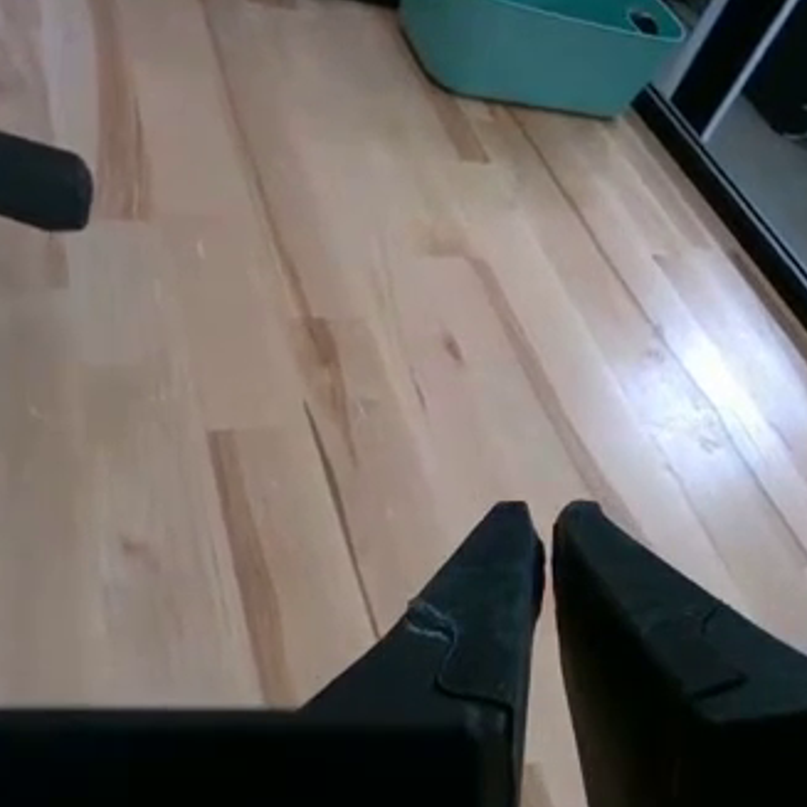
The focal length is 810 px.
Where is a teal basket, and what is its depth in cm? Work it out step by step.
Pixel: (529, 40)
Endpoints: (410, 41), (679, 41)
Size in the image = 679 − 410 = 269 px
Actual size ≈ 19.7 cm
Depth = focal length × actual size / size in the image = 810 × 19.7 / 269 = 59.3 cm
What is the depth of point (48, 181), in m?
0.266
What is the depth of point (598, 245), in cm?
52.0
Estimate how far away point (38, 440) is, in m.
0.292
